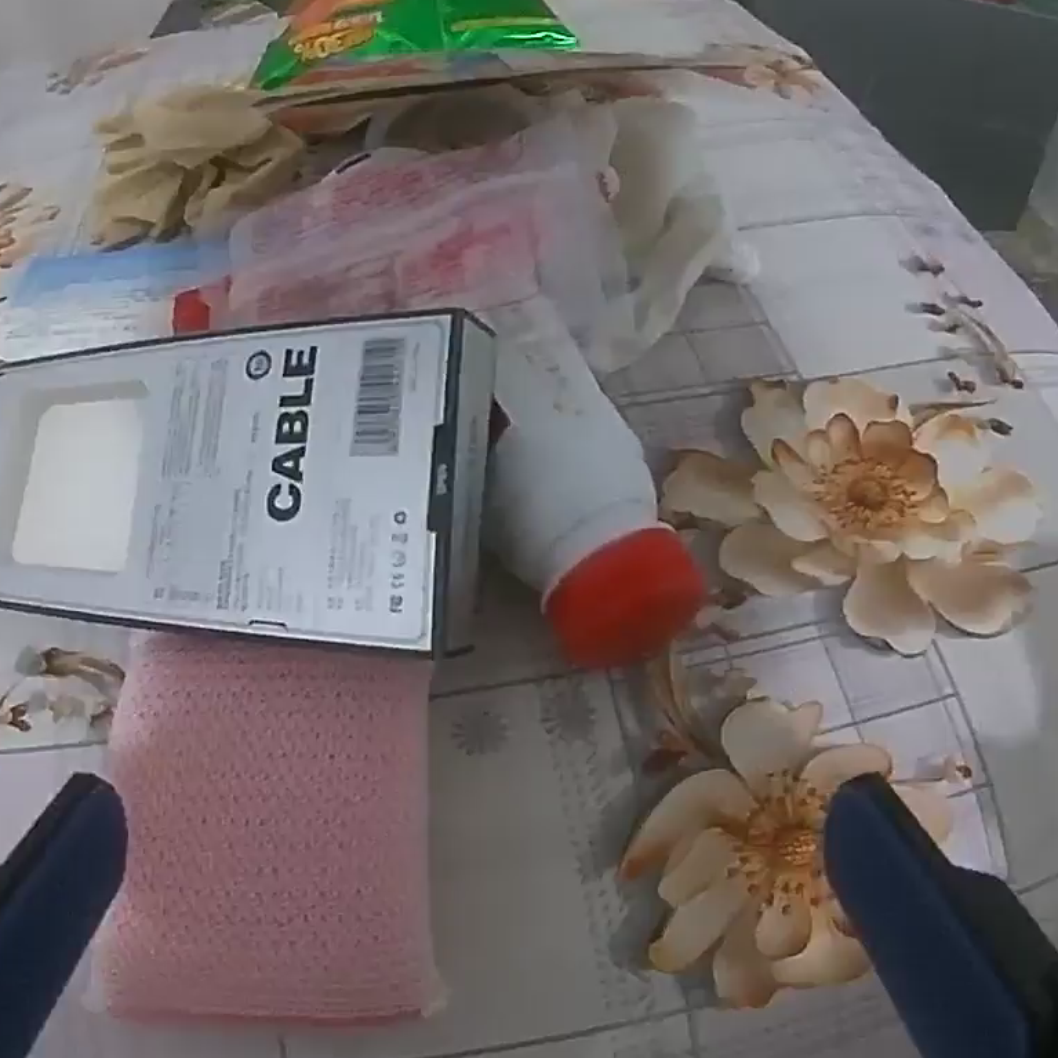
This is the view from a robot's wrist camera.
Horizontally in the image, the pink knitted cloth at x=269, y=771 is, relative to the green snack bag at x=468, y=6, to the left.
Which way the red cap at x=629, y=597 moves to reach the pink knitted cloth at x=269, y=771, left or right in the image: left.
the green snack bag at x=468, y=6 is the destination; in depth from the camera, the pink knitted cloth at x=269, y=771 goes farther
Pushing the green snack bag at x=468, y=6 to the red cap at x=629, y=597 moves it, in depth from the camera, closer
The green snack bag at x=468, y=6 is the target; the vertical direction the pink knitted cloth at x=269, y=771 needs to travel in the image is up.
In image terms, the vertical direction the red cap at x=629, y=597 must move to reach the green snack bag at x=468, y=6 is up.
